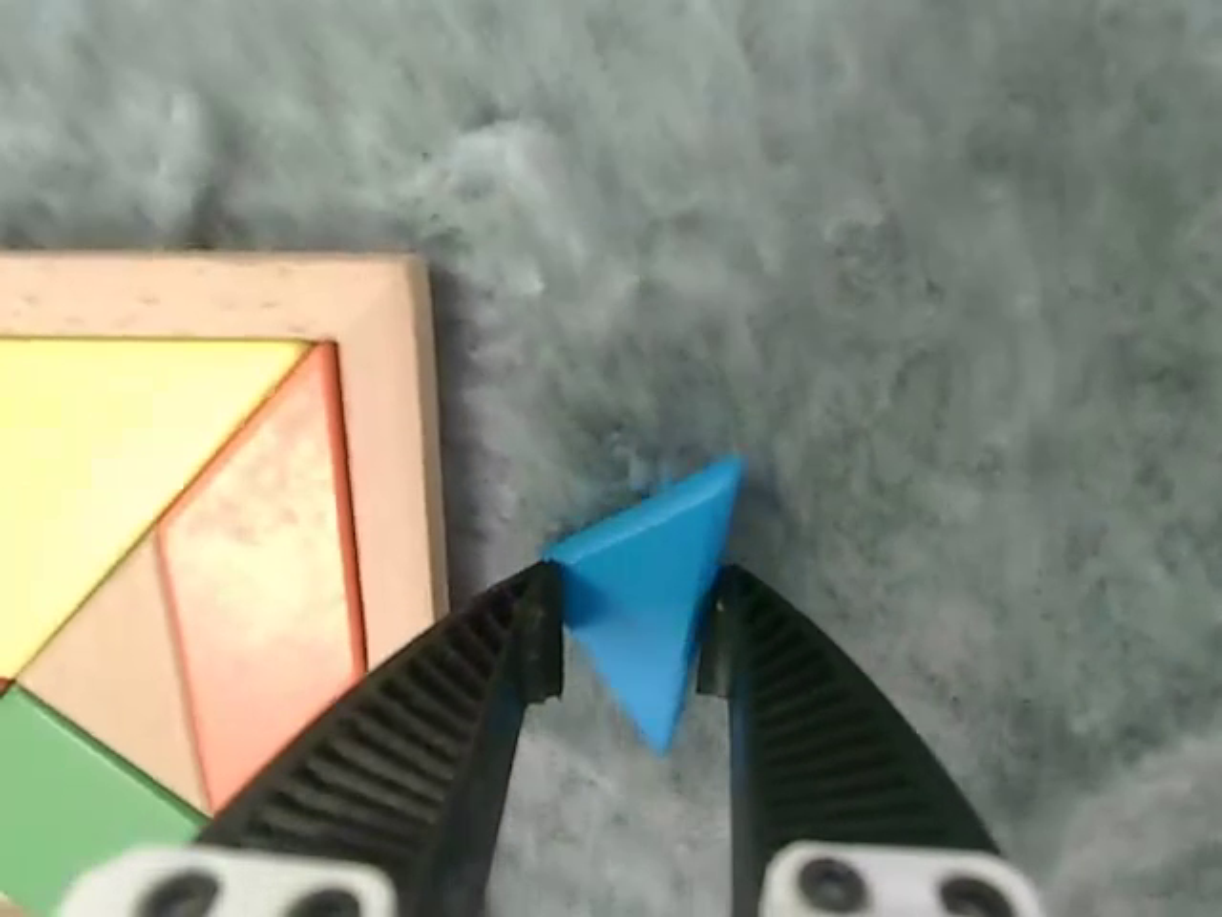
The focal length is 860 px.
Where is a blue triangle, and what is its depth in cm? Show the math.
Position in the image: (650, 575)
Edges: (562, 569), (700, 606)
Size in pixels = √((700 − 562)² + (606 − 569)²) = 143 px
Actual size ≈ 2.0 cm
Distance from the camera = focal length × actual size ÷ size in pixels = 860 × 2.0 ÷ 143 = 12.0 cm
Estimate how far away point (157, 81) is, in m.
0.11
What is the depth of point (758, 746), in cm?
9.2
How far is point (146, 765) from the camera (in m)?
0.13
